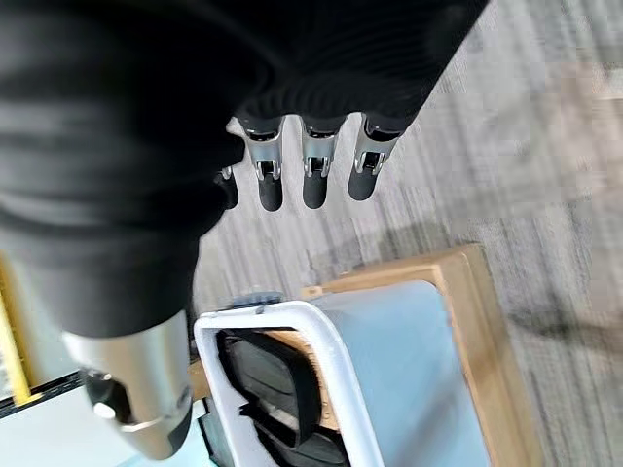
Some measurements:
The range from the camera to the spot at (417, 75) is 7.0 centimetres.
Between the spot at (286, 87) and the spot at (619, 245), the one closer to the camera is the spot at (286, 87).
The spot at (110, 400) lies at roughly 7.2 centimetres from the camera.
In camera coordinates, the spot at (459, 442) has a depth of 39.3 centimetres.
